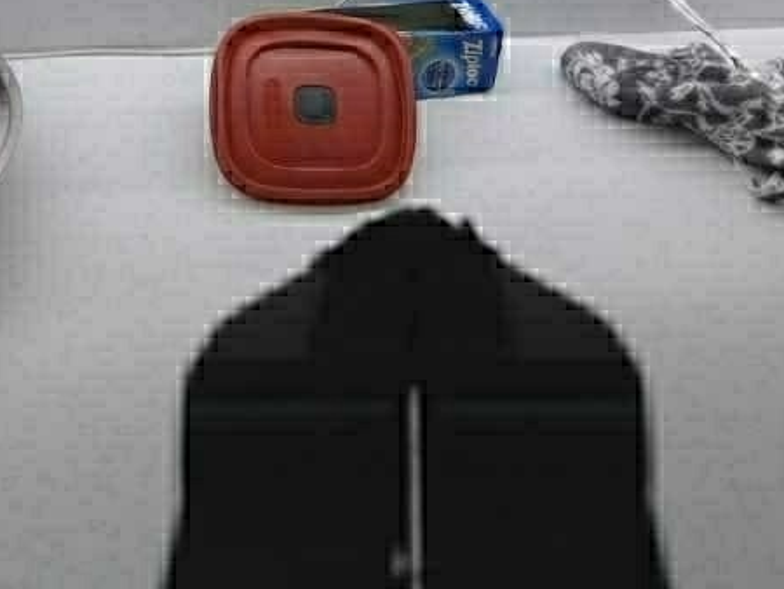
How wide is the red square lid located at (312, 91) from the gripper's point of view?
13.8 cm
